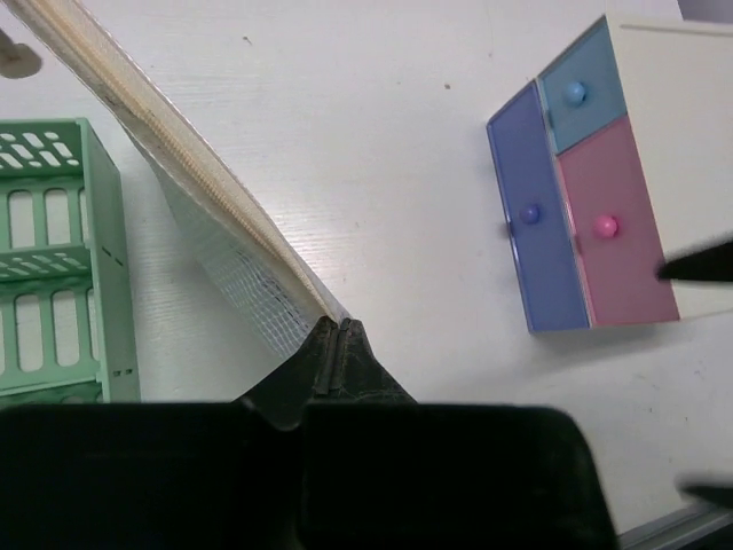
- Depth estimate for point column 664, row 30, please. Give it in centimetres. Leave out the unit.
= 34.2
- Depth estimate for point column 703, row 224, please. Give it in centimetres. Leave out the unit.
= 32.1
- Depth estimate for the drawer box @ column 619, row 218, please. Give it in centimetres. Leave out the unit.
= 33.7
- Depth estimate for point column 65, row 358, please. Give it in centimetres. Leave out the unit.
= 32.9
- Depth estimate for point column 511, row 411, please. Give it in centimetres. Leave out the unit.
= 3.4
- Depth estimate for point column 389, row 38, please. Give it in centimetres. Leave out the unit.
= 46.2
